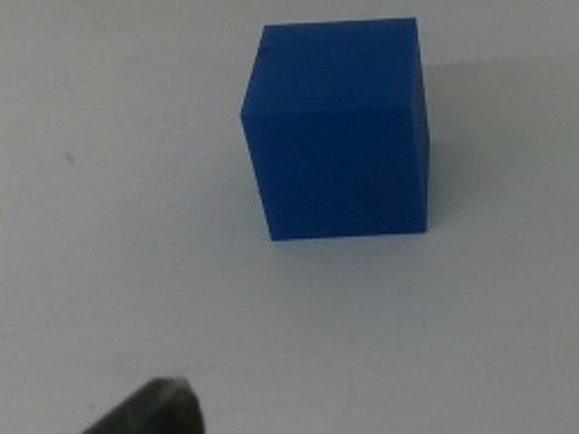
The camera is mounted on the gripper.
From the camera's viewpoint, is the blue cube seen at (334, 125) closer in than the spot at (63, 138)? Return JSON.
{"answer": true}
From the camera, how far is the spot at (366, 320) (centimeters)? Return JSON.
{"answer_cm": 30.7}
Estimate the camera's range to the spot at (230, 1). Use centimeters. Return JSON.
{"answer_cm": 46.9}
